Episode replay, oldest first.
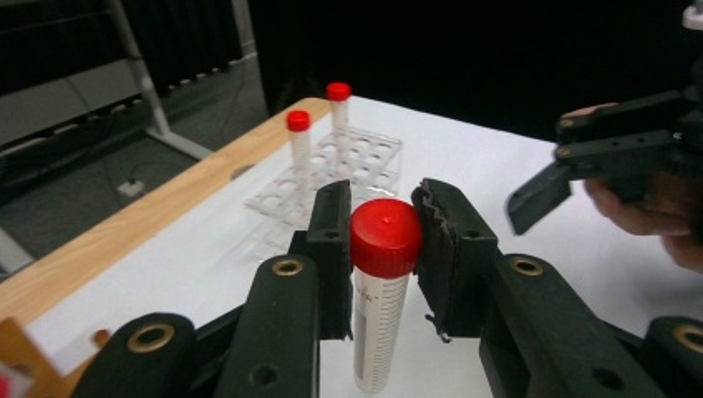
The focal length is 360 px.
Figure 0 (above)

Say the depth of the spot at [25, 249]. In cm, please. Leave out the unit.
120.9
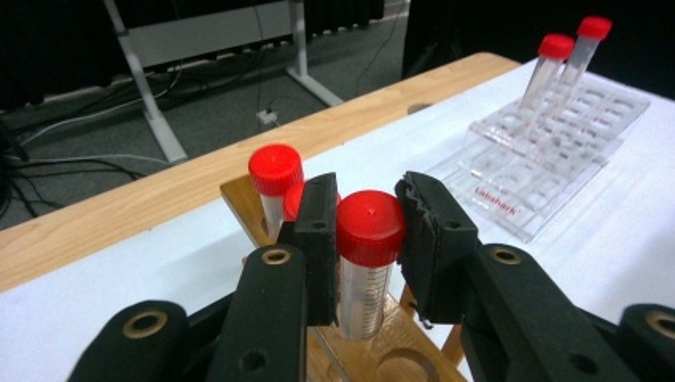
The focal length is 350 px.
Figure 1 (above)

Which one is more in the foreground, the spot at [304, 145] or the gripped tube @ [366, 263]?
gripped tube @ [366, 263]
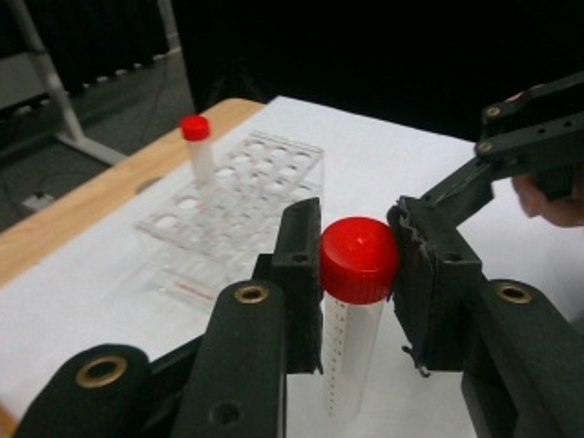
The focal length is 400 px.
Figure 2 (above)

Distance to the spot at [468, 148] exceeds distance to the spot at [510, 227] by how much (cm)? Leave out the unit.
10.9
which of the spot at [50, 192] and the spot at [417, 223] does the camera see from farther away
spot at [50, 192]
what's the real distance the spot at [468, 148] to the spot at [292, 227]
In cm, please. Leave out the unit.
45.9
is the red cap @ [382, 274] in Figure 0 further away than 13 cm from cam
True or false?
false
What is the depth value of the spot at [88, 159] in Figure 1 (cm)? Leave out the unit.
134.9
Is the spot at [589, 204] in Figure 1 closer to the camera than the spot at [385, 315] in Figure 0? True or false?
false
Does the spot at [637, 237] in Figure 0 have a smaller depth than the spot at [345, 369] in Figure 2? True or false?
false
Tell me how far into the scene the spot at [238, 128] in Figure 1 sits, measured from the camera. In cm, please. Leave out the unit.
151.1
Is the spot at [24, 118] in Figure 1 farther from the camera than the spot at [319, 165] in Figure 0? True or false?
true
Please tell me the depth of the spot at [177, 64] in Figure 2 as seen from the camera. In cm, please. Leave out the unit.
246.2
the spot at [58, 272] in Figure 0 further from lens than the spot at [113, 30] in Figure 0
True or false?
false
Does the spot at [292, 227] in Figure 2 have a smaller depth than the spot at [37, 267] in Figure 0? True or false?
true
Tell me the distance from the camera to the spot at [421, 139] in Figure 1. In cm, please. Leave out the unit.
38.1
